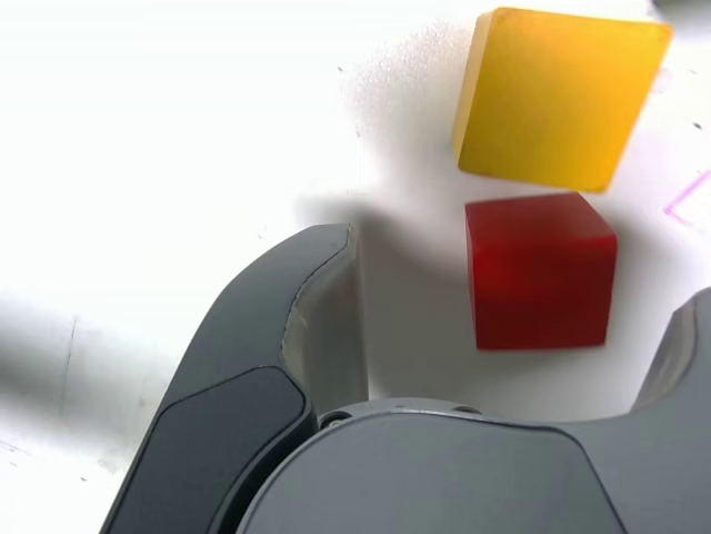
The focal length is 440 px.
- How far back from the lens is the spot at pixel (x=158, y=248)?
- Approximately 194 millimetres.
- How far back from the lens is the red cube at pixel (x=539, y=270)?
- The camera is 125 millimetres from the red cube at pixel (x=539, y=270).
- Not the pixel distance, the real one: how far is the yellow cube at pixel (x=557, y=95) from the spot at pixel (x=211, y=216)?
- ~135 millimetres
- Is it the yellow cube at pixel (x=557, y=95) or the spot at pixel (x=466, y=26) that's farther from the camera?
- It's the spot at pixel (x=466, y=26).
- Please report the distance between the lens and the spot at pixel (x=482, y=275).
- The depth is 128 millimetres.
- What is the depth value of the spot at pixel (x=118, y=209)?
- Roughly 188 millimetres.
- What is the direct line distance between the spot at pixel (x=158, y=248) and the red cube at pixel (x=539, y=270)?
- It's about 158 millimetres.
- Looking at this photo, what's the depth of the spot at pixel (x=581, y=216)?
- Somewhere near 134 millimetres.
